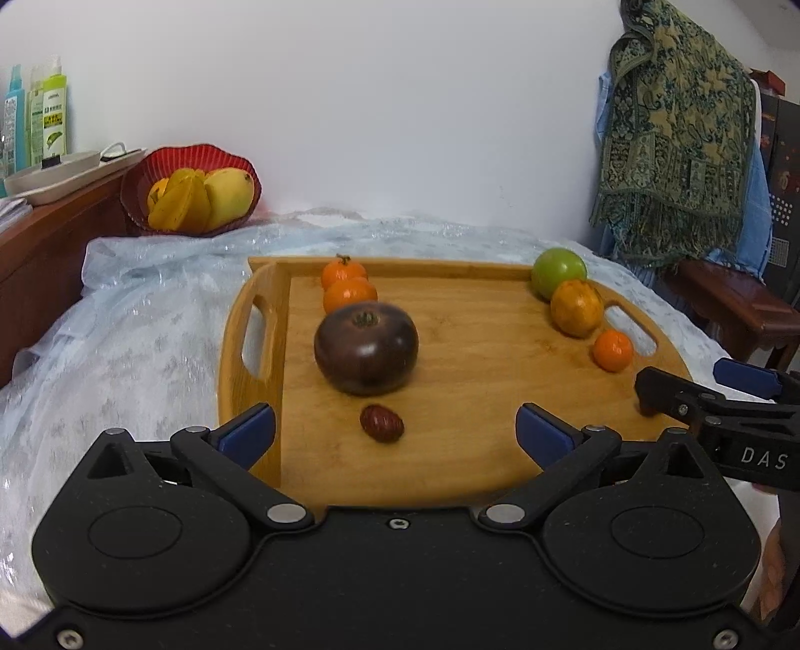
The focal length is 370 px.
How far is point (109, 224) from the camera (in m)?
0.390
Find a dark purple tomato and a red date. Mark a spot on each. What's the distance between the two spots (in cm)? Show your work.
Dark purple tomato: at (366, 349), depth: about 21.0 cm
Red date: at (382, 423), depth: about 19.4 cm
Offset across the image: about 4.0 cm
Depth offset = 21.0 - 19.4 = 1.6 cm
Distance = sqrt(offset across the image^2 + depth offset^2) = sqrt(4.0^2 + 1.6^2) = 4.3 cm
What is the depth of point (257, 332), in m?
0.266
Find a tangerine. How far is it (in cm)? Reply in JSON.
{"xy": [614, 350], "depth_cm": 27.0}
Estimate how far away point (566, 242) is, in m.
0.695
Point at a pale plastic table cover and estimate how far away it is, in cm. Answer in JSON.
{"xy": [150, 325], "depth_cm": 27.0}
